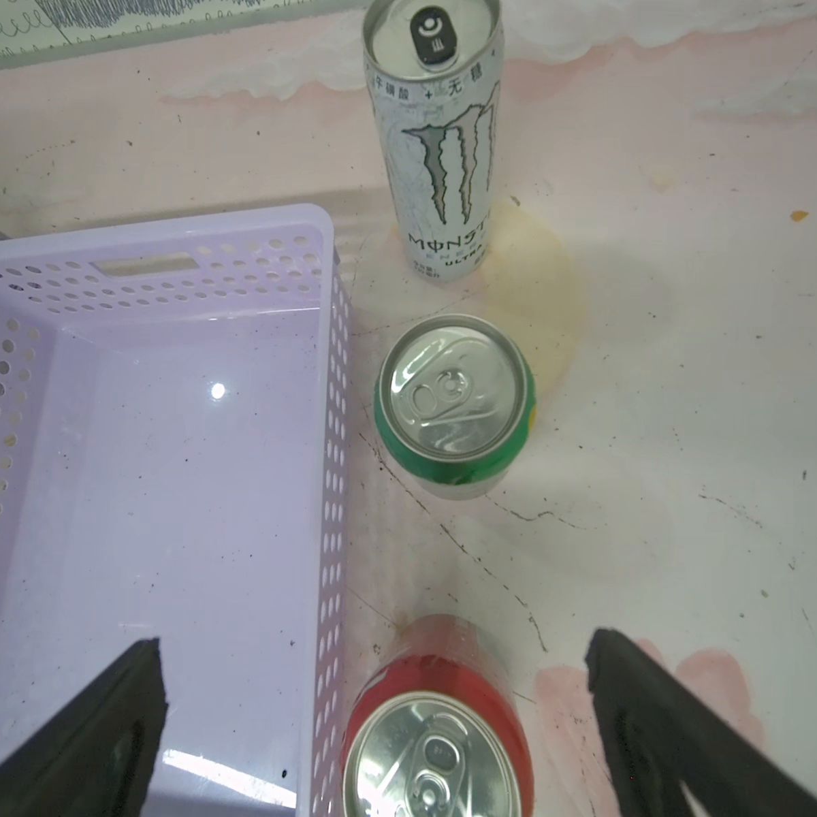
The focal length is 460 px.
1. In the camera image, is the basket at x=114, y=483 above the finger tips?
Yes
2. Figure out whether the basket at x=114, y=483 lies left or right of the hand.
Left
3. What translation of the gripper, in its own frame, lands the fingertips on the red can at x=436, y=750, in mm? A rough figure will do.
19 mm to the right, 69 mm down and 20 mm forward
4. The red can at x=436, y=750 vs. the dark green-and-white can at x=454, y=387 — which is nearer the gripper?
The red can
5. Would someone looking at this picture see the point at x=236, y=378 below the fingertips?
No
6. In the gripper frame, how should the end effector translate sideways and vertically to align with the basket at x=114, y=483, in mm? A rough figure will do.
181 mm to the left and 102 mm down
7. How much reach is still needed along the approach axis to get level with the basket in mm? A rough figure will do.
Roughly 195 mm
